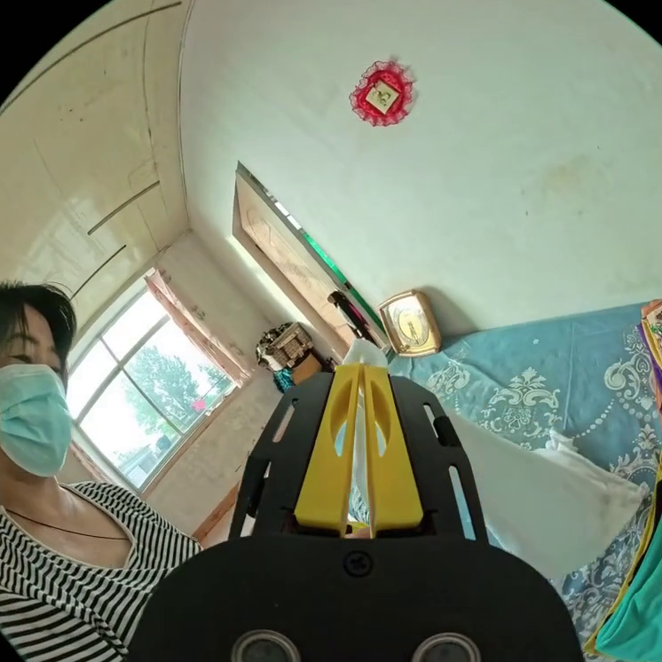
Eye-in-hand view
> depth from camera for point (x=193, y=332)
3.35 m
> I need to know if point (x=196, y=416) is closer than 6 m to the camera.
yes
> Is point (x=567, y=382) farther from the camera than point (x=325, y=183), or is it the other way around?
point (x=325, y=183)
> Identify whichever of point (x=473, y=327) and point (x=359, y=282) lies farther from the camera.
point (x=359, y=282)
